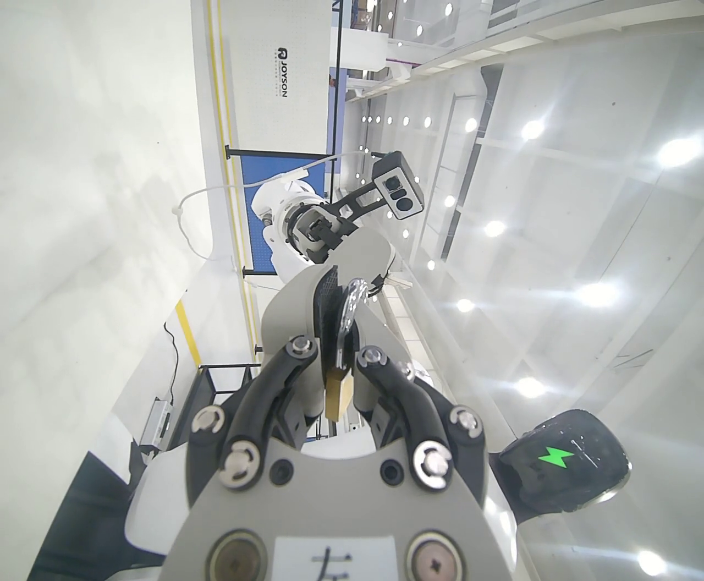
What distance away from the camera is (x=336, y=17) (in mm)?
2072

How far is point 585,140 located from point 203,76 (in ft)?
13.88

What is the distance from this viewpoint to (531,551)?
3.23m

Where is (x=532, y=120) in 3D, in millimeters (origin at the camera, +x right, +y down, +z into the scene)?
(2725, -2444, 3556)

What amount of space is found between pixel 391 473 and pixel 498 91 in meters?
5.74

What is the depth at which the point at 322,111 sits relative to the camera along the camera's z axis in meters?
2.48

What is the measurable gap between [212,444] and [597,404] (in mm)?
4246

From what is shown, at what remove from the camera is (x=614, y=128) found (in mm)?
2661

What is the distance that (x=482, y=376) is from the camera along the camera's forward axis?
4608mm

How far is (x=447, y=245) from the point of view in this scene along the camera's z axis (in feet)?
17.94

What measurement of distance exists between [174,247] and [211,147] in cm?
259.3

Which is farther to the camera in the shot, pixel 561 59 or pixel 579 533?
pixel 561 59

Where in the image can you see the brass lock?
(339, 396)

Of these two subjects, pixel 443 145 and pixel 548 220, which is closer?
pixel 548 220

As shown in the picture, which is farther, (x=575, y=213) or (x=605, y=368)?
(x=575, y=213)

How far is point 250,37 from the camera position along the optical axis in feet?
6.82

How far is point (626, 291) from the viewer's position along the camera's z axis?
273.3cm

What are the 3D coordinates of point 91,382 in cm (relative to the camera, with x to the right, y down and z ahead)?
(-26.8, 9.7, 26.5)
